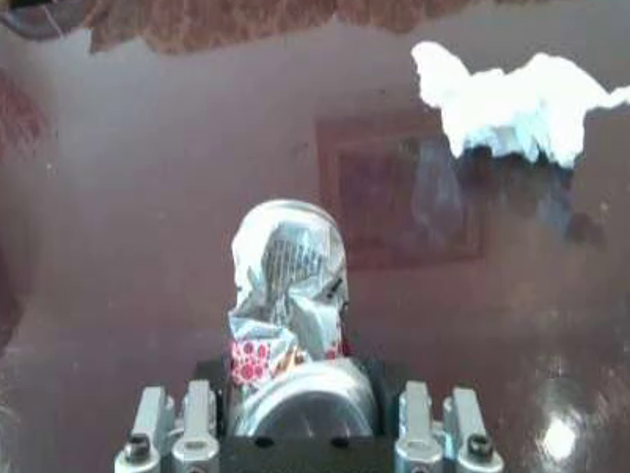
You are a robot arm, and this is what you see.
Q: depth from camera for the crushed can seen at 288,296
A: Somewhere near 21.7 centimetres.
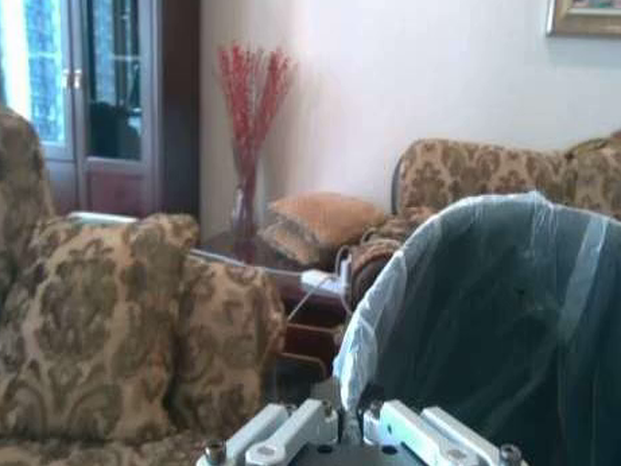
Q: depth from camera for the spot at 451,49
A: Somewhere near 219.6 centimetres.
